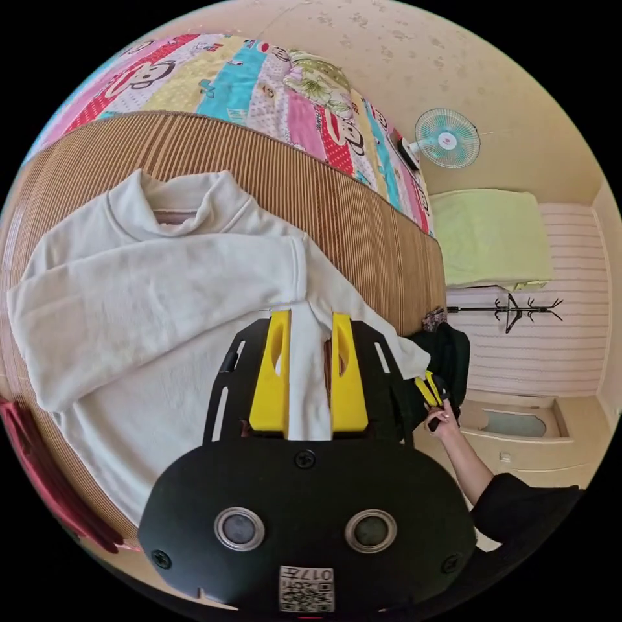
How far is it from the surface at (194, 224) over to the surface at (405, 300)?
70.9 cm
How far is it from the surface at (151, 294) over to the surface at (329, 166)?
51.8 cm
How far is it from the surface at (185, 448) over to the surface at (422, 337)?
83.2 cm
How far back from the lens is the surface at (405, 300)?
67.1 cm
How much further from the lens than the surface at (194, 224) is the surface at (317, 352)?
16.3 cm
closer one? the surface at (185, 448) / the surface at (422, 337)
the surface at (185, 448)
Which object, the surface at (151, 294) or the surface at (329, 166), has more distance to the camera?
the surface at (329, 166)
